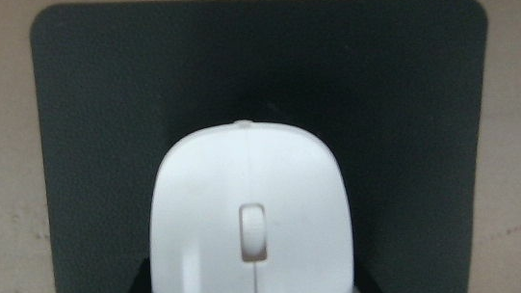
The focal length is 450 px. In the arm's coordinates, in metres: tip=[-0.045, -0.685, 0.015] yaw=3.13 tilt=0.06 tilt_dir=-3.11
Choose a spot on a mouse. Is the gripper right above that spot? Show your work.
Mouse: pixel (252, 261)
Going straight down, the gripper lands at: (247, 277)
Error right in the picture ≈ -0.002 m
Error up in the picture ≈ 0.017 m
Picture right, in the arm's axes = (cos(yaw), sin(yaw)) = (cos(3.13), sin(3.13)) = (-1.000, 0.012)
Picture up, in the arm's axes = (-sin(yaw), cos(yaw)) = (-0.012, -1.000)
Move = error right * picture right + error up * picture up = -0.002 * (-1.000, 0.012) + 0.017 * (-0.012, -1.000) = (0.002, -0.017) m
New position = tip + move = (-0.045, -0.685) + (0.002, -0.017) = (-0.043, -0.702) m
Length of the move = sqrt(0.002^2 + (-0.017)^2) = 0.017 m
Lined up (within 0.02 m)? 0.017 < 0.02, so yes
